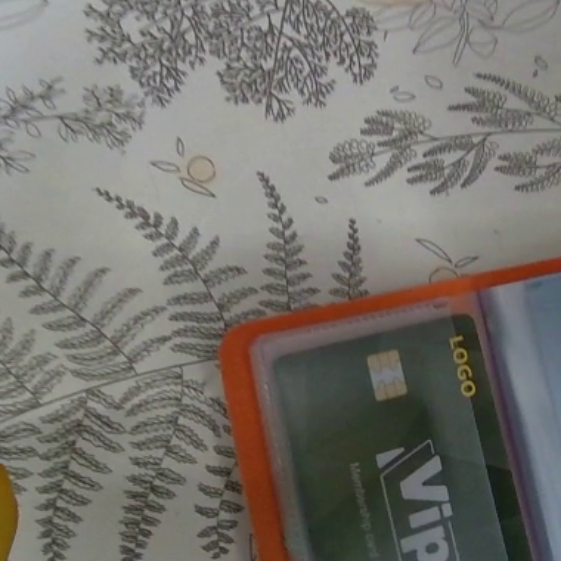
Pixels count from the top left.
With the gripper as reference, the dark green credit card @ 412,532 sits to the right.
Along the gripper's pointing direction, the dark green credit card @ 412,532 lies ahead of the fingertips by 1.0 inches.
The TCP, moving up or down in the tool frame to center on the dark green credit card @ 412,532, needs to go 1.6 inches down.
